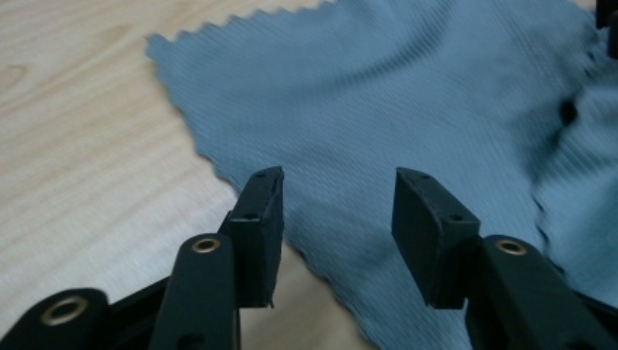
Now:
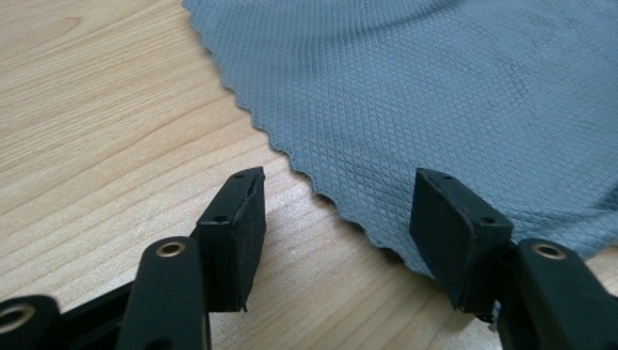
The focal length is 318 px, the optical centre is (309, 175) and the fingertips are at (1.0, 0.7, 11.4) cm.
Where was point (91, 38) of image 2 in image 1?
[41, 94]
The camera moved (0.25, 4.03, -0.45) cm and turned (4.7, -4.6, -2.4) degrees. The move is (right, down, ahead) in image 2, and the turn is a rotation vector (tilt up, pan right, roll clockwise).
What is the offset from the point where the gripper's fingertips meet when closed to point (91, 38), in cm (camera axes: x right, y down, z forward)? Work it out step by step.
Match in image 1: (41, 94)
Lens distortion: small
Without the rotation = (41, 94) rotated by (-4.7, 4.6, 2.4) degrees = (89, 116)
Shift in y = 116 - 38 = 78 px
Pixels from centre = 116 - 175 = -59 px
Depth = (focal length · move down - pixels from centre · move ahead) / shift = (318 · 4.03 - (-59) · (-0.45)) / 78 = (1281.54 - 26.55) / 78 = 1254.99 / 78 = 16.1 cm
Right of the camera ≈ -11.2 cm
Down from the camera ≈ -7.0 cm
Offset = (right, down, depth) - fingertips = (-11.2, -7.0, 16.1) - (1.0, 0.7, 11.4) = (-12.2, -7.7, 4.7) cm
Between the fingers? no
